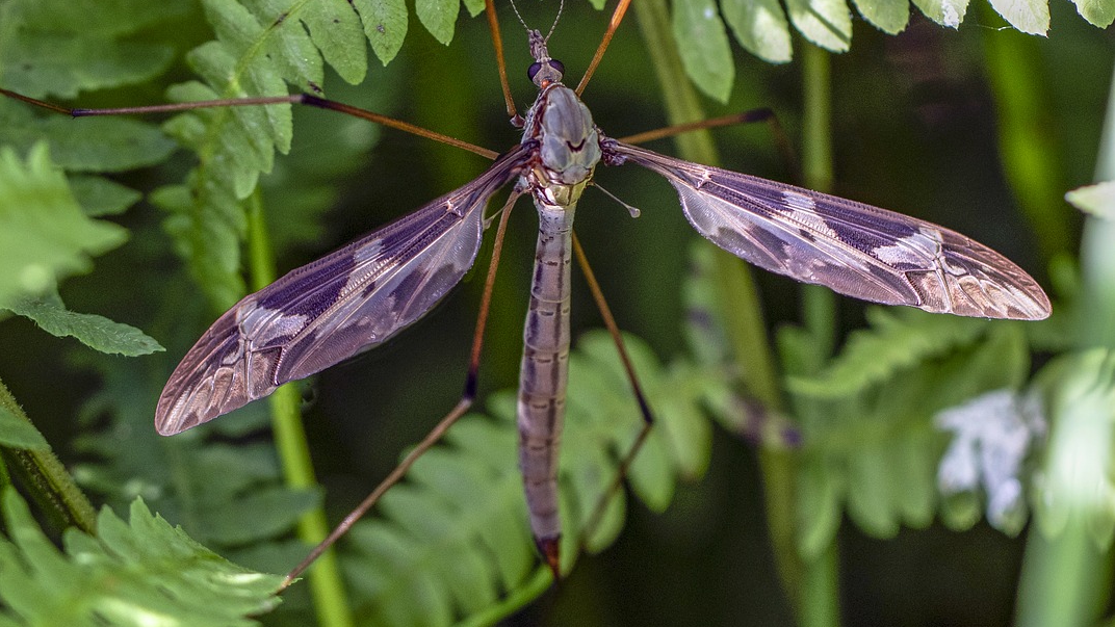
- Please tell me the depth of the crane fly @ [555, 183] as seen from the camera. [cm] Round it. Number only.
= 11
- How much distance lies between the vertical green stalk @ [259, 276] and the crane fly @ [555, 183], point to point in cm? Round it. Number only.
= 2
